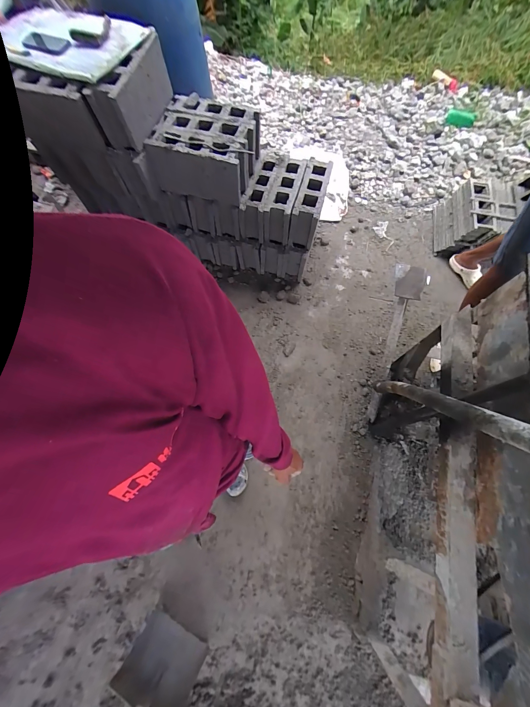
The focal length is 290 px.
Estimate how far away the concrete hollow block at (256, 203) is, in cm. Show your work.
Opposite edges: (270, 154), (251, 240)
Real span ≈ 45.2 cm
Apparent span = √((270 − 251)² + (240 − 154)²) = 88 px
Distance from the camera = focal length × real span ÷ apparent span = 290 × 45.2 ÷ 88 = 149.0 cm
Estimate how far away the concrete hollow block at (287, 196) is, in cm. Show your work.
Opposite edges: (291, 159), (271, 241)
Real span ≈ 43.0 cm
Apparent span = √((291 − 271)² + (241 − 159)²) = 84 px
Distance from the camera = focal length × real span ÷ apparent span = 290 × 43.0 ÷ 84 = 148.5 cm
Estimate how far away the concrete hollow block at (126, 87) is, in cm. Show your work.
Opposite edges: (152, 28), (117, 149)
Real span ≈ 49.8 cm
Apparent span = √((152 − 117)² + (149 − 28)²) = 126 px
Distance from the camera = focal length × real span ÷ apparent span = 290 × 49.8 ÷ 126 = 114.6 cm
